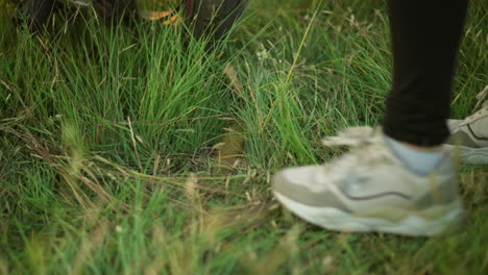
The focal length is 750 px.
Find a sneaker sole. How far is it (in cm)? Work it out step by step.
Position in the image: (375, 223)
Endpoints: (275, 196), (459, 223)
Size in pixels = sqrt((459 - 275)^2 + (223 - 196)^2) = 186 px
Actual size ≈ 26.9 cm
Distance = focal length * actual size / size in pixels = 750 * 26.9 / 186 = 108.5 cm
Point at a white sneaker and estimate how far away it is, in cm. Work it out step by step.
Position in the image: (370, 190)
Endpoints: (272, 179), (460, 200)
Size in pixels = sqrt((460 - 272)^2 + (200 - 179)^2) = 189 px
Actual size ≈ 27.1 cm
Distance = focal length * actual size / size in pixels = 750 * 27.1 / 189 = 107.5 cm
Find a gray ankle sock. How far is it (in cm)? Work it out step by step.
Position in the image: (415, 156)
Endpoints: (385, 141), (436, 166)
Size in pixels = sqrt((436 - 385)^2 + (166 - 141)^2) = 57 px
Actual size ≈ 7.9 cm
Distance = focal length * actual size / size in pixels = 750 * 7.9 / 57 = 103.9 cm
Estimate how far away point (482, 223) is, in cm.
109.2
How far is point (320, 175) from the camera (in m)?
1.111
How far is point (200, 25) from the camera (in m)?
1.452
